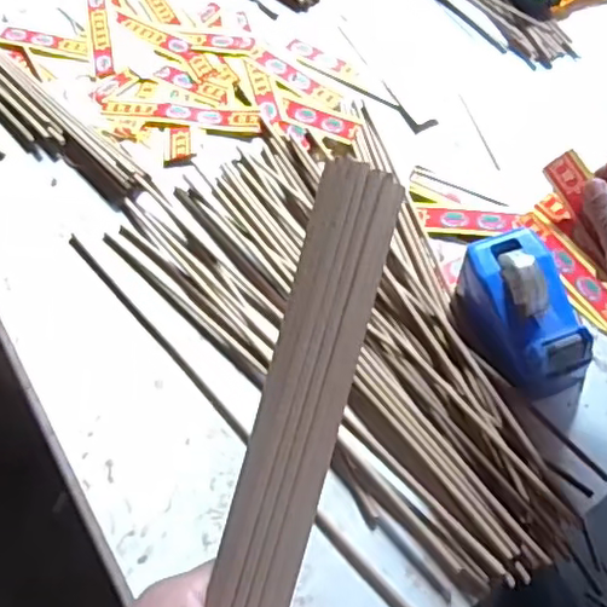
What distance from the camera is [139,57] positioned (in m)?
0.643

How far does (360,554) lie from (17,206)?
36.2 cm

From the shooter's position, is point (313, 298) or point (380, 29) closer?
point (313, 298)

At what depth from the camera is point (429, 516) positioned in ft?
1.430

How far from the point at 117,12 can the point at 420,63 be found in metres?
0.289

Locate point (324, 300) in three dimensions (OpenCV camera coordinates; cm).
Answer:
(0.9, -0.2, 28.1)

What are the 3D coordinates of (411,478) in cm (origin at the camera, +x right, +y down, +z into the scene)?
(6.6, 10.5, 44.7)

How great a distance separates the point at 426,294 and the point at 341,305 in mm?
227

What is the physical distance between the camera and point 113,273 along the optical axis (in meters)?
0.537

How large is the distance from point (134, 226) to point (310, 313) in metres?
0.309

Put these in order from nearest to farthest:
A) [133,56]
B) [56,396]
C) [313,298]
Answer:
[313,298] < [56,396] < [133,56]

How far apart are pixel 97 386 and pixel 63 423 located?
0.030m

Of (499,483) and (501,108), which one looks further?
(501,108)

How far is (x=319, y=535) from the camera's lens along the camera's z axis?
1.442ft

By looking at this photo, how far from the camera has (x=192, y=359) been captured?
501 millimetres

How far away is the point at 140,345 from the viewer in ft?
1.668

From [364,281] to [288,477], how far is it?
79 mm

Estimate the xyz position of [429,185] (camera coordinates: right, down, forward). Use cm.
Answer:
(9.8, -9.2, 55.3)

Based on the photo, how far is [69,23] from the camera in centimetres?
67.3

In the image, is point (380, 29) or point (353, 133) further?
point (380, 29)

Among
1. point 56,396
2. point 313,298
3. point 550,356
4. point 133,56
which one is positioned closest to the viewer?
point 313,298

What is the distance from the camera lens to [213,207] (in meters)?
0.556

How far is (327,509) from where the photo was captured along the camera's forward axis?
1.455ft
